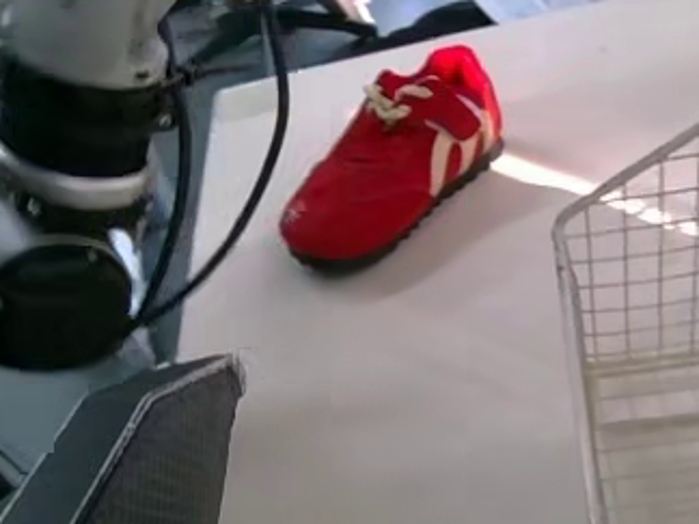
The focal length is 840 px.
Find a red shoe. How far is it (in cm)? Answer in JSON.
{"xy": [421, 134], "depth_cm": 47.1}
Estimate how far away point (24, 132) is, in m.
0.317
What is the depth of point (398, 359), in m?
0.416
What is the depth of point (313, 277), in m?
0.478
